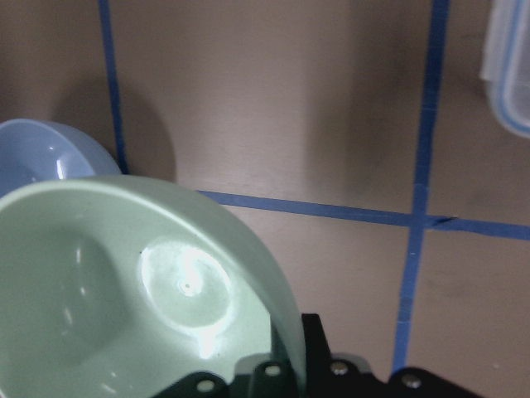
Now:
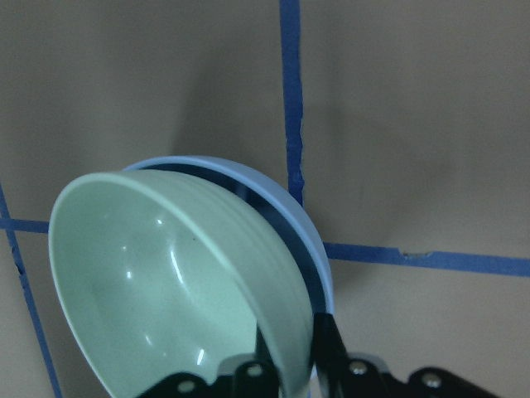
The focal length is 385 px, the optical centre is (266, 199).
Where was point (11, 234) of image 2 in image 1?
out of view
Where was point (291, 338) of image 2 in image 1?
moved
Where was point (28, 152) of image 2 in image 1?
out of view
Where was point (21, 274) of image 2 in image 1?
out of view
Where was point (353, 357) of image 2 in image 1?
on the gripper
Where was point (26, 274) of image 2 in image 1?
out of view
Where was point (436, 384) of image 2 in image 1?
on the gripper
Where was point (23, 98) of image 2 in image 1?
out of view
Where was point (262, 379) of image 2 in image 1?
on the gripper
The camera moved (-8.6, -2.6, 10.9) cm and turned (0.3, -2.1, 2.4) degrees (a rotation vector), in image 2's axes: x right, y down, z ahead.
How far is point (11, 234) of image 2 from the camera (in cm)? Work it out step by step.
Match in image 1: out of view, so can't triangulate
Depth by eye: about 31.0 cm
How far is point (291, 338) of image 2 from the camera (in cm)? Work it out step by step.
Match in image 1: it moved, so can't triangulate
Depth by eye: about 13.1 cm
